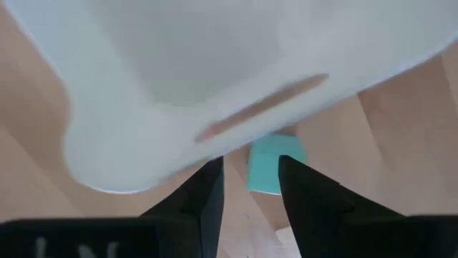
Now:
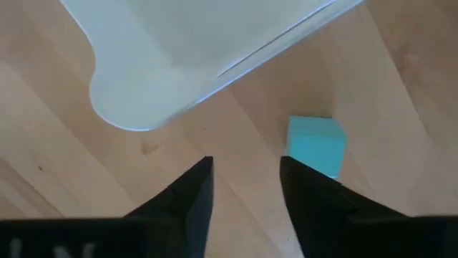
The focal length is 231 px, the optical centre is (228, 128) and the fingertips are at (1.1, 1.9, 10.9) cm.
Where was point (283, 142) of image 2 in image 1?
[245, 161]
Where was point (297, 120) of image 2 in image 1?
[261, 141]
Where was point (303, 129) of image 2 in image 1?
[266, 147]
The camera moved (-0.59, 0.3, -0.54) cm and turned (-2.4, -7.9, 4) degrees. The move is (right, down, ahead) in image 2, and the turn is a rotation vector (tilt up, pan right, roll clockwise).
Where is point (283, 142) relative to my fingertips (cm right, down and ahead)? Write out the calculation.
In image 1: (245, 161)
Lens distortion: small
Without the rotation = (245, 161) rotated by (2.4, 7.9, -4) degrees = (279, 149)
Shift in y = 149 - 142 = 7 px, too small to triangulate
Estimated depth ≈ 17.0 cm
Right of the camera = (x - centre x) × depth / focal length = (283 - 228) × 17.0 / 231 = 4.0 cm
Down from the camera = (y - centre y) × depth / focal length = (142 - 128) × 17.0 / 231 = 1.0 cm
Offset = (right, down, depth) - fingertips = (4.0, 1.0, 17.0) - (1.1, 1.9, 10.9) = (2.9, -0.9, 6.1) cm
Would closing now pinch that exact spot? no
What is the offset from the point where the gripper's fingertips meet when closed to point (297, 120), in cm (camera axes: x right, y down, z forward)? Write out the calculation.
In image 1: (261, 141)
Lens distortion: small
Without the rotation = (261, 141) rotated by (2.4, 7.9, -4) degrees = (295, 128)
Shift in y = 128 - 120 = 8 px, too small to triangulate
Estimated depth ≈ 15.3 cm
Right of the camera = (x - centre x) × depth / focal length = (297 - 228) × 15.3 / 231 = 4.6 cm
Down from the camera = (y - centre y) × depth / focal length = (120 - 128) × 15.3 / 231 = -0.5 cm
Offset = (right, down, depth) - fingertips = (4.6, -0.5, 15.3) - (1.1, 1.9, 10.9) = (3.5, -2.4, 4.4) cm
Would closing now pinch that exact spot? no
